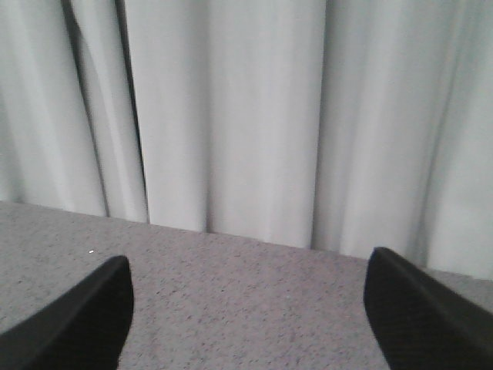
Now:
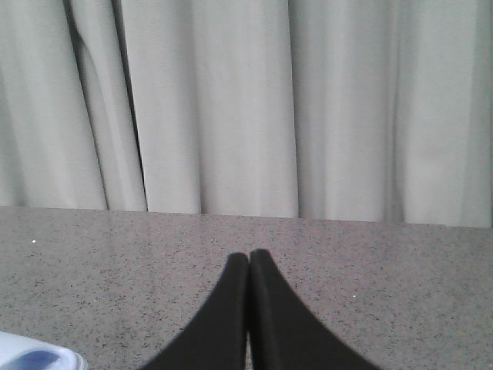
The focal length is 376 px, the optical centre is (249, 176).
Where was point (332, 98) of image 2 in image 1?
[363, 128]
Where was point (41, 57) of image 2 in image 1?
[33, 51]
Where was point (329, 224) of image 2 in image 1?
[343, 263]
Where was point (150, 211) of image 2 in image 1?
[152, 223]
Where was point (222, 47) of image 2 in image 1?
[240, 55]
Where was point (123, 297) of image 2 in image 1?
hidden
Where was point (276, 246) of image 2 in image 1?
[282, 293]
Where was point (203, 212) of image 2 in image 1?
[208, 230]
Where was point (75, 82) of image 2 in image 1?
[71, 81]
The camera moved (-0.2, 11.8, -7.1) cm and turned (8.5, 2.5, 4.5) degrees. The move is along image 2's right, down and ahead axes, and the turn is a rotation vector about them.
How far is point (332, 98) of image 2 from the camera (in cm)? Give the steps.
In image 1: (363, 128)
Lens distortion: small
Corrected for the turn = (363, 128) rotated by (-8.5, -2.5, -4.5) degrees = (342, 176)
Parallax in y = 176 - 98 = 78 px
Pixels from centre = 176 - 176 = 0 px
Depth = (focal length × move down - pixels from centre × move ahead) / parallax = (376 × 11.8 - 0 × (-7.1)) / 78 = (4436.8 - 0) / 78 = 4436.8 / 78 = 56.9 cm
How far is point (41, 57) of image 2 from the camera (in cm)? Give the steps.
In image 1: (33, 51)
Lens distortion: small
Corrected for the turn = (33, 51) rotated by (-8.5, -2.5, -4.5) degrees = (12, 126)
Parallax in y = 126 - 57 = 69 px
Pixels from centre = 126 - 176 = -50 px
Depth = (focal length × move down - pixels from centre × move ahead) / parallax = (376 × 11.8 - (-50) × (-7.1)) / 69 = (4436.8 - 355) / 69 = 4081.8 / 69 = 59.2 cm
